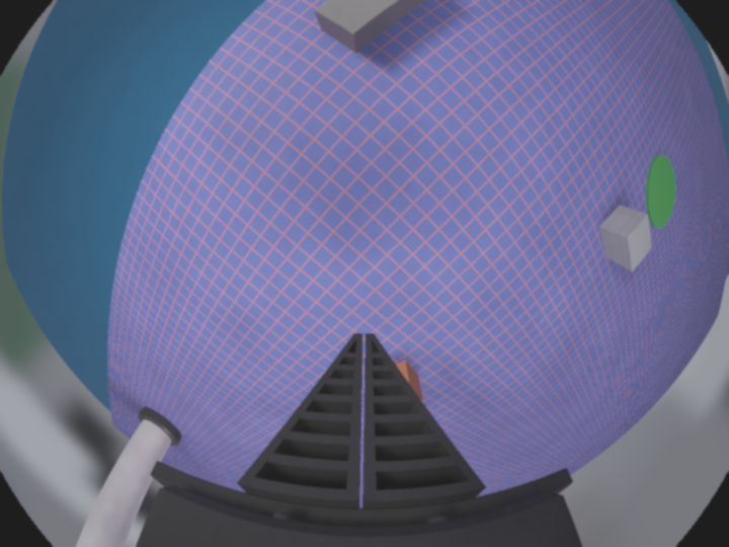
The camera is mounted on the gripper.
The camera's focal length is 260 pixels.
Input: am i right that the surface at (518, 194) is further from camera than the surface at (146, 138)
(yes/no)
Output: No
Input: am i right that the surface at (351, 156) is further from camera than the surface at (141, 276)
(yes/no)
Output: No
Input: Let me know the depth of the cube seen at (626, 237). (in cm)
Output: 12.9cm
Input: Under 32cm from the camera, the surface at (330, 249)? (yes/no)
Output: Yes
